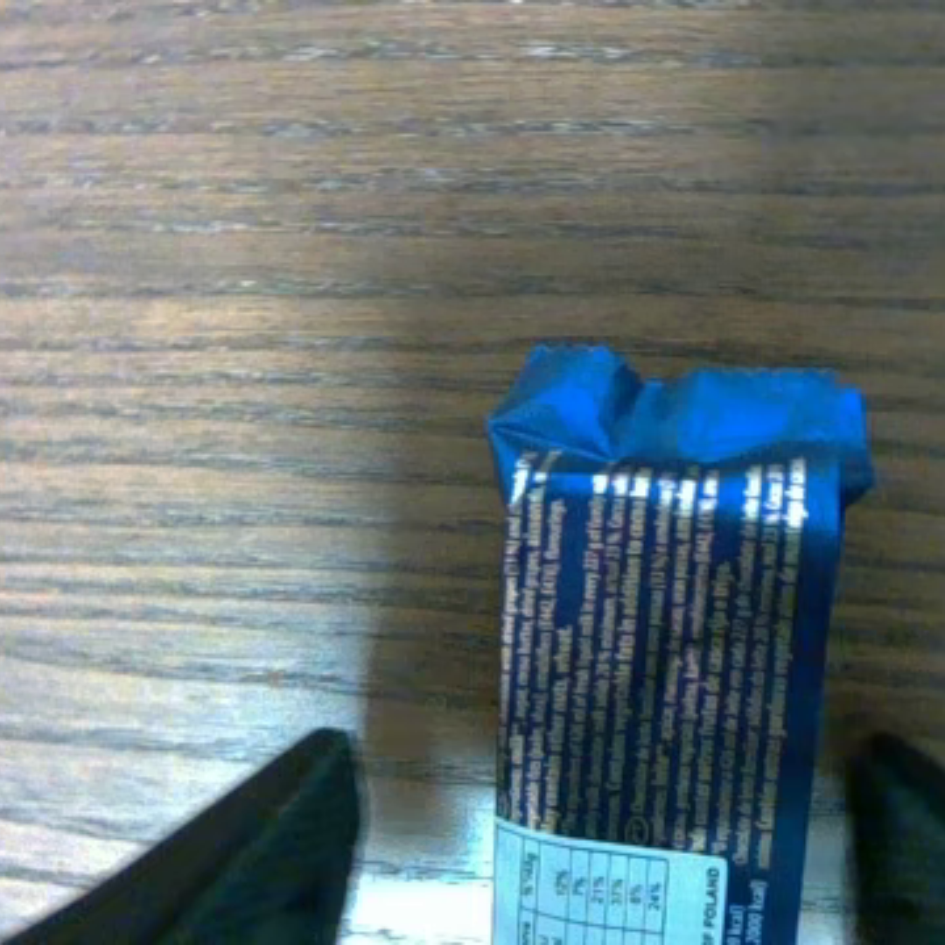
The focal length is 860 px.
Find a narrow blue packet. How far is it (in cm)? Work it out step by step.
Position in the image: (683, 484)
Opposite edges: (502, 645), (825, 645)
Span in pixels = 825 − 502 = 323 px
Actual span ≈ 3.1 cm
Depth = focal length × actual span ÷ span in pixels = 860 × 3.1 ÷ 323 = 8.3 cm
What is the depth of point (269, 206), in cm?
9.9
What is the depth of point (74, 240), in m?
0.101
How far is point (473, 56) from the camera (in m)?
0.095
